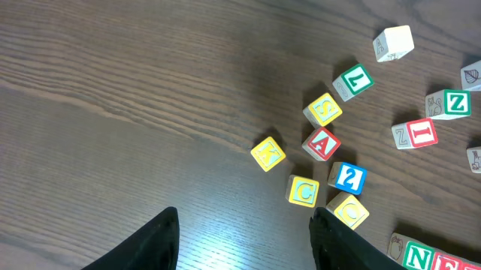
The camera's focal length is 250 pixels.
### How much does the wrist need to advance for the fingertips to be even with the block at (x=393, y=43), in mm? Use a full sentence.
The forward offset of the block at (x=393, y=43) from the gripper's fingertips along the gripper's axis is 235 millimeters.

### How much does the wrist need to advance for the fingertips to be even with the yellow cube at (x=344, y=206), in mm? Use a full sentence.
The forward offset of the yellow cube at (x=344, y=206) from the gripper's fingertips along the gripper's axis is 138 millimeters.

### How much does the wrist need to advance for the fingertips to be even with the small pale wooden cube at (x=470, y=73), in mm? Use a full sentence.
The forward offset of the small pale wooden cube at (x=470, y=73) from the gripper's fingertips along the gripper's axis is 231 millimeters.

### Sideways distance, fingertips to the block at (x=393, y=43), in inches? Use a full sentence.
The horizontal offset in the image from the tool tip to the block at (x=393, y=43) is 7 inches to the right.

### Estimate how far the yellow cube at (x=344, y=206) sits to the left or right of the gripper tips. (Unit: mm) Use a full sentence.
The lateral offset of the yellow cube at (x=344, y=206) from the gripper fingertips is 115 millimeters to the right.

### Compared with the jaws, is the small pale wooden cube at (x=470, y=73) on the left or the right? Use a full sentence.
With respect to the fingers, the small pale wooden cube at (x=470, y=73) is located on the right.

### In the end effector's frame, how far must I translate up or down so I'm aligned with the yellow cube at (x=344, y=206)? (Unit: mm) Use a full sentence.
In the gripper frame, the vertical correction needed to align with the yellow cube at (x=344, y=206) is 119 millimeters down.

